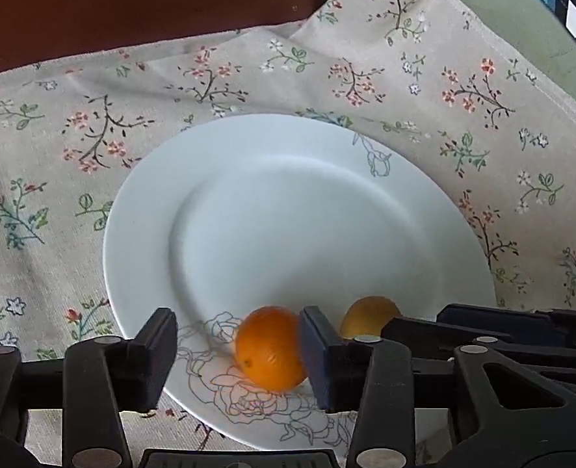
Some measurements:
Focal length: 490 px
**Question:** camera to the spot at x=501, y=376 distance pls
I need it in m. Format: JSON
**Answer:** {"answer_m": 0.090}

**Question:** camera to the spot at x=187, y=87 distance pls
I need it in m. Format: JSON
**Answer:** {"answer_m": 0.316}

**Question:** camera to the spot at x=411, y=402 distance pls
I need it in m. Format: JSON
**Answer:** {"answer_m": 0.081}

**Question:** camera to the spot at x=398, y=39 distance pls
I need it in m. Format: JSON
**Answer:** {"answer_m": 0.365}

**Question:** camera to the spot at x=101, y=56 distance pls
I need it in m. Format: JSON
**Answer:** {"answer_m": 0.295}

**Question:** camera to the spot at x=387, y=231 distance pls
I need it in m. Format: JSON
**Answer:** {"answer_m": 0.277}

